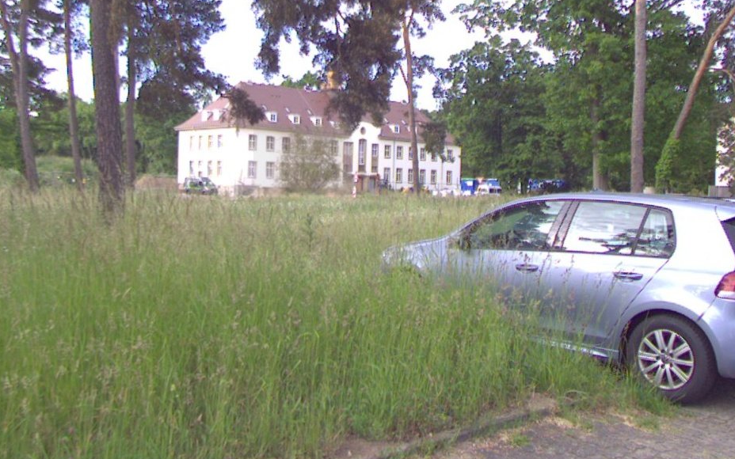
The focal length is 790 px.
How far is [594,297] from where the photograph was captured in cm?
618

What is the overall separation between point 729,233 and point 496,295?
68.4 inches

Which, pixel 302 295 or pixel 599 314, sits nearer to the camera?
pixel 302 295

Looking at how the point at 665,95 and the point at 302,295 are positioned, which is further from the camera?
the point at 665,95

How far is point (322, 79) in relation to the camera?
12.0 m

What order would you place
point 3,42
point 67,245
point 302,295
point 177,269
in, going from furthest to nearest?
point 3,42 > point 302,295 > point 177,269 > point 67,245

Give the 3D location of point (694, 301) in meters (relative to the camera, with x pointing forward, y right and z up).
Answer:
(5.66, 2.30, -0.49)

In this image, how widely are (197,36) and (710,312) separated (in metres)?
10.1

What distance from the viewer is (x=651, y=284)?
232 inches

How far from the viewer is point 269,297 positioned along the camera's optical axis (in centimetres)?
513

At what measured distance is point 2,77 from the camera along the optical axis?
172ft

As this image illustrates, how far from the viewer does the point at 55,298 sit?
4391 millimetres

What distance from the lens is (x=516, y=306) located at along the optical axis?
5898mm

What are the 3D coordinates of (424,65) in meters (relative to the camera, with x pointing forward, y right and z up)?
(65.42, 4.67, 13.21)

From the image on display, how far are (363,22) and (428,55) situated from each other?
188 ft

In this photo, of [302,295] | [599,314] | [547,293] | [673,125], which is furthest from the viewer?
[673,125]

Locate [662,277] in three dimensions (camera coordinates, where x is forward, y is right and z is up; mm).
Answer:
(5846, 2147, -334)

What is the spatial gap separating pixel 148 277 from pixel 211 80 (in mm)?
8417

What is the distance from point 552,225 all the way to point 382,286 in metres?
1.87

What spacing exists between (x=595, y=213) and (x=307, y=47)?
315 inches

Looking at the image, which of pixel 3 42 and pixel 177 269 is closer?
pixel 177 269

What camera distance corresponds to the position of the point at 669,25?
51540mm

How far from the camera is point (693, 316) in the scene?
5.73m
